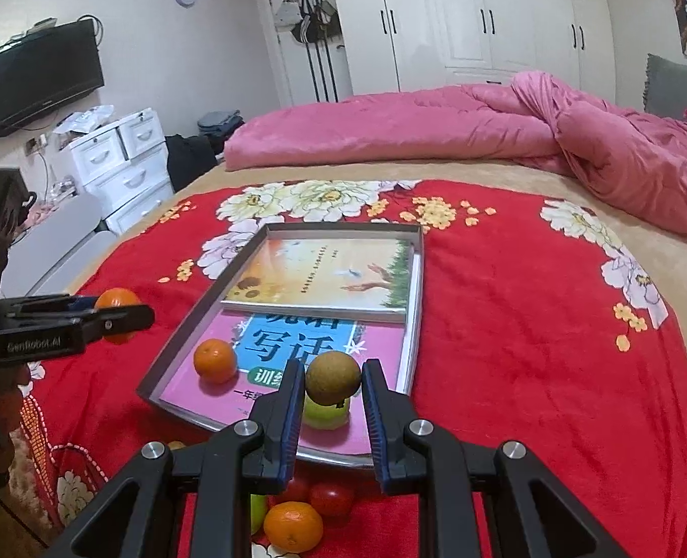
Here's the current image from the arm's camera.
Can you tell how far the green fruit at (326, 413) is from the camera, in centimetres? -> 19.3 centimetres
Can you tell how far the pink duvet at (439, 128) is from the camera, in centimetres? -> 65.0 centimetres
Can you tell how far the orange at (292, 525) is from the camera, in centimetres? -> 14.4 centimetres
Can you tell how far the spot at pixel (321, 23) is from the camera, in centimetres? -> 235.6 centimetres
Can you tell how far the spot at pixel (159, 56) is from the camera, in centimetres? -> 146.6 centimetres
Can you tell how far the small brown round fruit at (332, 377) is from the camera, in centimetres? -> 11.2 centimetres
